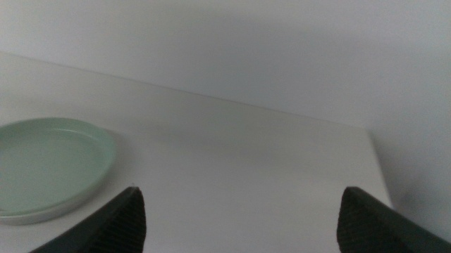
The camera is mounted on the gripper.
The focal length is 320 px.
Given the gripper's current pointing direction, how far ahead of the fingertips is the green bowl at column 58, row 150?
A) 298 mm
B) 169 mm
C) 524 mm
=> A) 298 mm
How big is the sideways gap from the hand to the green bowl, and which way?
A) right by 236 mm
B) left by 236 mm
=> B) left by 236 mm
